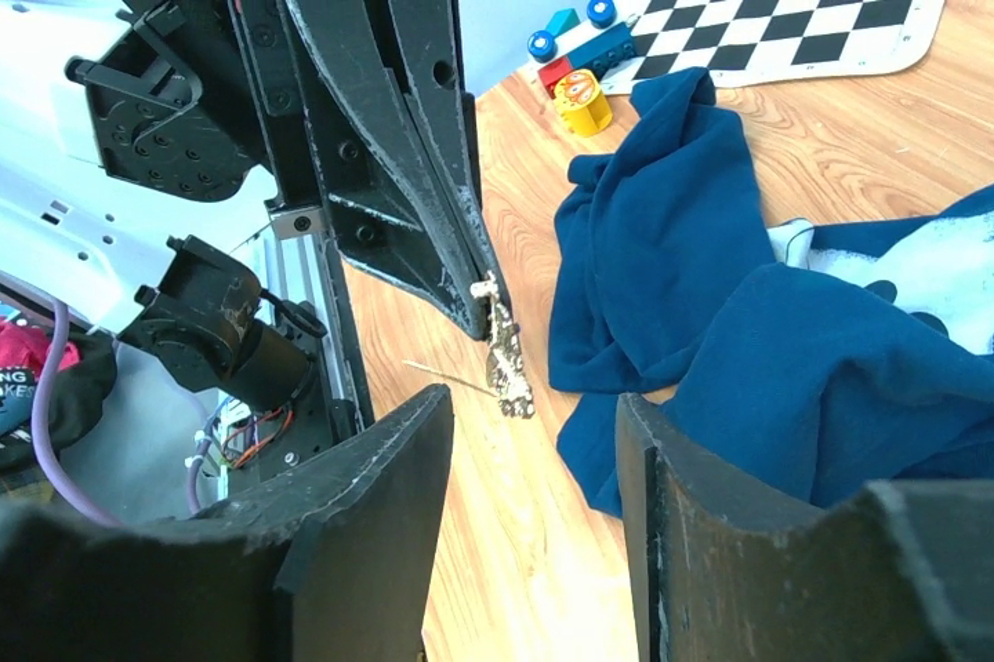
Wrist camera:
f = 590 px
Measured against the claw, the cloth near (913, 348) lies right.
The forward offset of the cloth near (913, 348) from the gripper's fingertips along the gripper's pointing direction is 1.5 inches.
